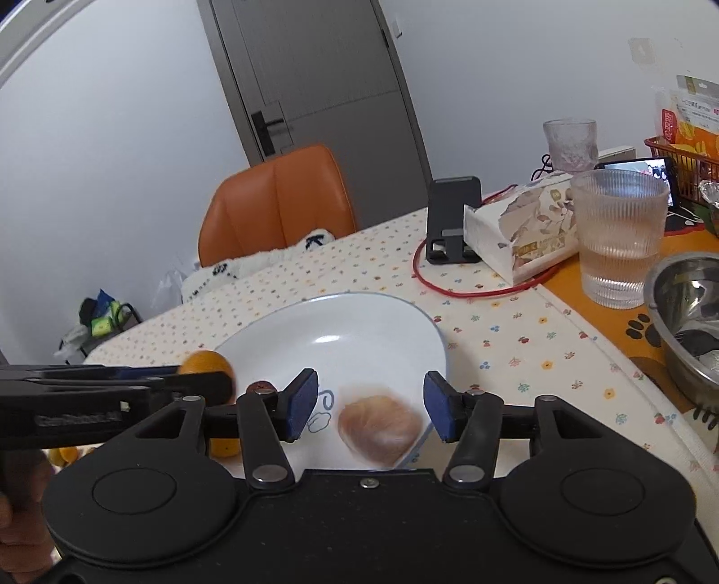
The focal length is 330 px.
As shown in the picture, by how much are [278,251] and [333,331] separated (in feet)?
1.793

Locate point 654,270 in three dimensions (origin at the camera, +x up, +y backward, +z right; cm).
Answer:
(1.9, -17.2, 20.1)

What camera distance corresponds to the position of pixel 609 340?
203mm

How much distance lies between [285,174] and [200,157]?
1015 millimetres

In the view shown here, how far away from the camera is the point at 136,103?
1.223 m

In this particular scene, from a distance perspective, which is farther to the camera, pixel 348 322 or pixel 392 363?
pixel 348 322

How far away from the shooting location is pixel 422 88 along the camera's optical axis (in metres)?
1.381

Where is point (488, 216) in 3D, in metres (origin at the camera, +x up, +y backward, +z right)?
(0.074, -0.288, 0.108)

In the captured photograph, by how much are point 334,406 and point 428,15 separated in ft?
4.730

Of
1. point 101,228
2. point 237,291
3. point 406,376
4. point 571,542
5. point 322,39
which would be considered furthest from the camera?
point 101,228

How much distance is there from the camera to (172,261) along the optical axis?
1.644 meters

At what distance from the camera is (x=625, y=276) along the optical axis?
0.214 meters

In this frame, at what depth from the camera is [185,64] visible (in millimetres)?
1211

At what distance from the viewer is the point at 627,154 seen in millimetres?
454

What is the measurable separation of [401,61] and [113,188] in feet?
5.544

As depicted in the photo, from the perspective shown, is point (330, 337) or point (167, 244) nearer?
point (330, 337)

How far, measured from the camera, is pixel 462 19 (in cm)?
81.8
